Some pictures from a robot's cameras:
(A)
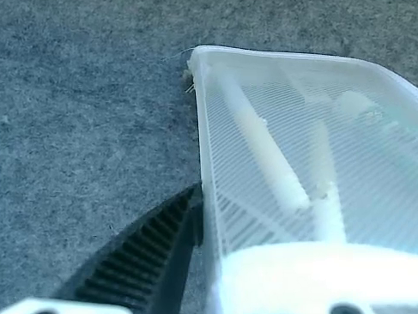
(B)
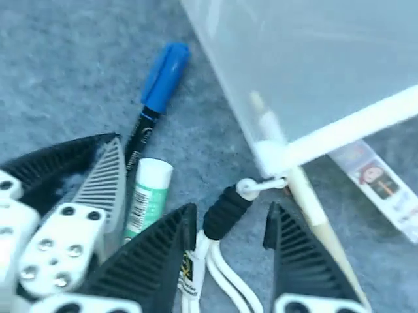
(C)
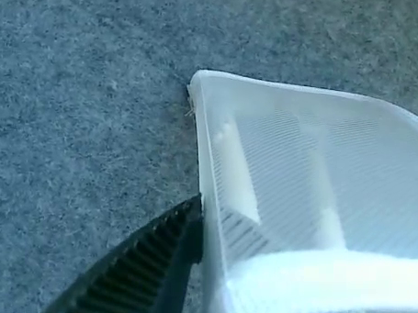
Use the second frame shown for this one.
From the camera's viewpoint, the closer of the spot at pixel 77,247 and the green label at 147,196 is the spot at pixel 77,247.
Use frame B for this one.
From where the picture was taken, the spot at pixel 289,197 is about 16.6 cm away.
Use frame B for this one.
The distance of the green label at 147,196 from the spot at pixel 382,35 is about 14.9 cm.
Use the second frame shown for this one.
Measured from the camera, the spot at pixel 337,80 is 15.2 cm away.
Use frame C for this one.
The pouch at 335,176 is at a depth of 21.8 cm.
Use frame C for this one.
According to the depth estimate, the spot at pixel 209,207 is 13.8 cm from the camera.
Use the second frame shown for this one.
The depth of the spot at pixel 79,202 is 13.9 cm.
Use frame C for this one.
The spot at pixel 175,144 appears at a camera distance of 26.0 cm.
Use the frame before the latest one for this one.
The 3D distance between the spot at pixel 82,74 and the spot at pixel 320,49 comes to 14.3 cm.
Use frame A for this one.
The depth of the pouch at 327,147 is 23.4 cm.
